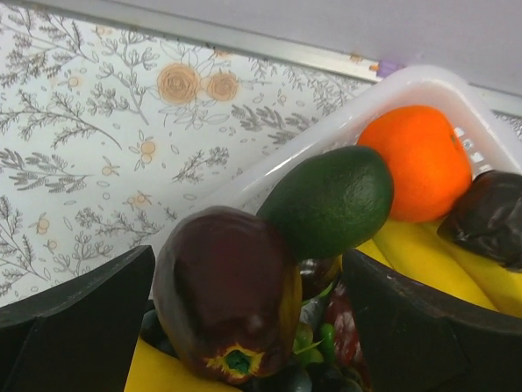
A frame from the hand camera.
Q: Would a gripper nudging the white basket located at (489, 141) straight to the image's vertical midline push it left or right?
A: left
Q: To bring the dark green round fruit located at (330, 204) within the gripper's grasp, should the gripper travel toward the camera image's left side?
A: no
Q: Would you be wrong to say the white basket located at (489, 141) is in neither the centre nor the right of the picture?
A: yes
